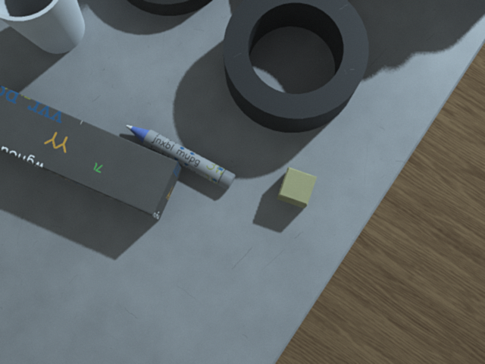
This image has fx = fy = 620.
- What is the depth value of the block at (296,187)?
- I'd say 498 millimeters.
- Estimate how far from the lens the point at (28,106) is.
- That's 495 millimeters.
- Could you estimate how far the point at (281,99) is from the camera?
- That's 485 millimeters.
- Estimate the real-world distance between the block at (296,187) and the marker at (184,157).
- I'd say 96 millimeters.
- need distance the point at (338,11) to the point at (281,99)
- Around 86 millimeters, point to point.
- The marker at (184,157): less than 200 millimeters from camera?
- no
- Tell me the distance from the viewpoint to the point at (161,4).
- 523 millimeters from the camera.
